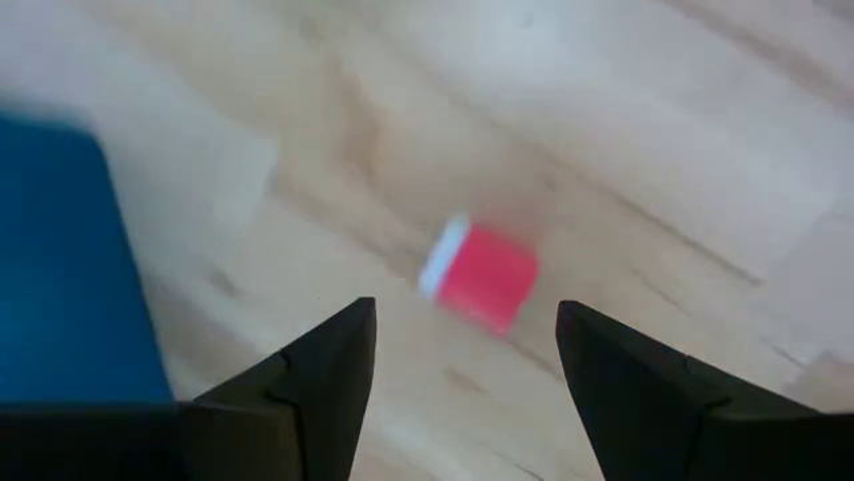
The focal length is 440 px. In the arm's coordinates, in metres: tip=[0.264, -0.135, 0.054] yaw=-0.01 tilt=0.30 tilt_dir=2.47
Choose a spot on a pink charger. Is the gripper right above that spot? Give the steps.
Pink charger: at (478, 274)
Going straight down, the gripper lands at: (484, 280)
Offset right in the picture ≈ -0.002 m
Offset up in the picture ≈ 0.002 m
Picture right, in the arm's axes = (cos(yaw), sin(yaw)) = (cos(-0.01), sin(-0.01)) = (1.000, -0.010)
Picture up, in the arm's axes = (-sin(yaw), cos(yaw)) = (0.010, 1.000)
Move = offset right × picture right + offset up × picture up = -0.002 × (1.000, -0.010) + 0.002 × (0.010, 1.000) = (-0.002, 0.002) m
Goal = tip + move = (0.264, -0.135) + (-0.002, 0.002) = (0.262, -0.133) m
Length of the move = √((-0.002)² + 0.002²) = 0.003 m
Lined up (within 0.02 m)? 0.003 < 0.02, so yes
